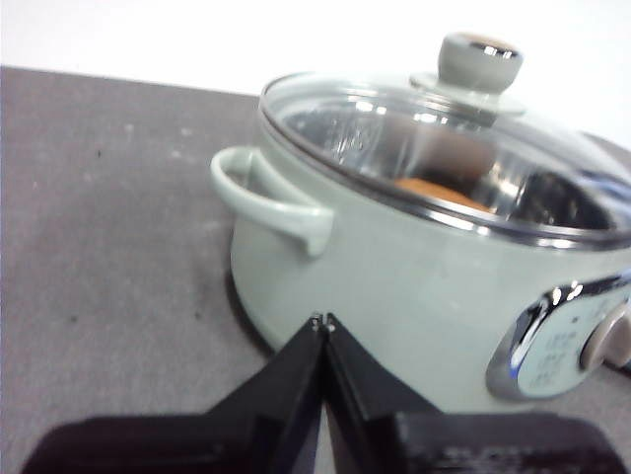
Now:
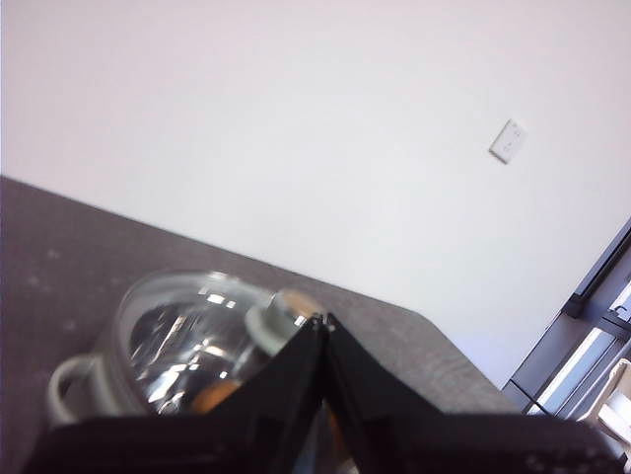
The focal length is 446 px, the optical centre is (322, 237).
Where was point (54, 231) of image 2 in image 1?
[180, 115]
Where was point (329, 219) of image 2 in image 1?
hidden
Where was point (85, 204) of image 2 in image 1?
[200, 90]
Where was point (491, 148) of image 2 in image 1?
out of view
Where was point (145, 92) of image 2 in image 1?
out of view
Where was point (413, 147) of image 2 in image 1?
out of view
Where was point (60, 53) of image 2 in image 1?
out of view
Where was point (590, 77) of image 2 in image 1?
out of view
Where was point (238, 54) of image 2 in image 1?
out of view
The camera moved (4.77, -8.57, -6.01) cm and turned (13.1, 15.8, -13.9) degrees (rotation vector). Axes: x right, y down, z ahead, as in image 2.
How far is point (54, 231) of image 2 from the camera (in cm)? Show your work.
Match in image 1: (180, 115)
Lens distortion: small
Corrected for the turn = (180, 115) rotated by (-13.1, -15.8, 13.9) degrees = (65, 163)
Parallax in y = 163 - 231 = -68 px
Pixels from centre = 163 - 237 = -74 px
Depth = (focal length × move down - pixels from centre × move ahead) / parallax = (446 × (-8.57) - (-74) × (-6.01)) / (-68) = (-3822.22 - 444.74) / (-68) = -4266.96 / (-68) = 62.7 cm
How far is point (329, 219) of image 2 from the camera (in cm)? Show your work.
Match in image 1: hidden, so can't triangulate
Depth ≈ 101.0 cm
